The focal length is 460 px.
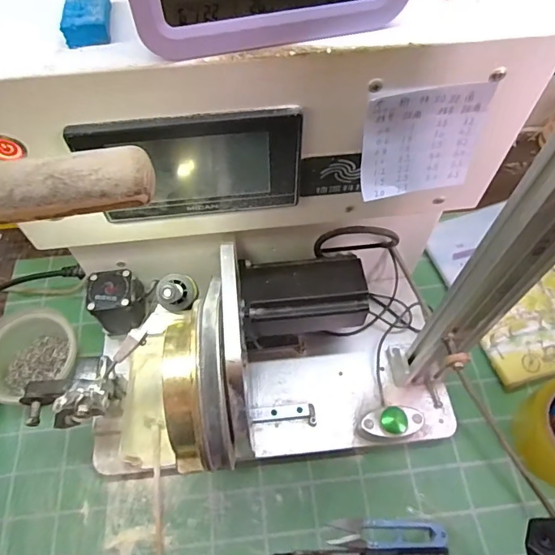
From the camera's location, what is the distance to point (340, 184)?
1.049 ft

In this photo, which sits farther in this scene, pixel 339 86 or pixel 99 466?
pixel 99 466

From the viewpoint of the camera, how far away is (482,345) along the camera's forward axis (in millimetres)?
504

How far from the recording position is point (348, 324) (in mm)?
501

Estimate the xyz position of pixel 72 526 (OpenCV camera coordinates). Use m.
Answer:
(-0.192, 0.231, 0.437)

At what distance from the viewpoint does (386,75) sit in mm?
248

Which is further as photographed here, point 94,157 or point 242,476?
point 242,476

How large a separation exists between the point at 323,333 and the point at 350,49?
0.325m

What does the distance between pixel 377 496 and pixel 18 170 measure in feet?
1.378

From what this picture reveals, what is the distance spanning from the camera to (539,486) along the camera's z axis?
444 millimetres

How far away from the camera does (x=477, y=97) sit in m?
0.270

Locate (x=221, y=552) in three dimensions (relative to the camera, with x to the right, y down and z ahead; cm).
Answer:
(-5.1, 24.6, 42.8)

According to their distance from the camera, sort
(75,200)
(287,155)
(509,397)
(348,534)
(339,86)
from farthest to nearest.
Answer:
1. (509,397)
2. (348,534)
3. (287,155)
4. (339,86)
5. (75,200)

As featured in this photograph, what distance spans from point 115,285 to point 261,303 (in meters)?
0.143

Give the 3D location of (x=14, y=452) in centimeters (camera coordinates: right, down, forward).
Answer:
(-27.0, 17.8, 47.2)

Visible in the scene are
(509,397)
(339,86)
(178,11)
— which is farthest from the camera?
(509,397)

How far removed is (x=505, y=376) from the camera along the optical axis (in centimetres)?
48.6

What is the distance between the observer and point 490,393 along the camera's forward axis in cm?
49.4

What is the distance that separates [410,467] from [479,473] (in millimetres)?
66

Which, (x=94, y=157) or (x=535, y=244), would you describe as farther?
(x=535, y=244)

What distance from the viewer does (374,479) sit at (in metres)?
0.456

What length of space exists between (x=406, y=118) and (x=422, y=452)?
333 millimetres

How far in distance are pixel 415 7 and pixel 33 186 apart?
0.714ft
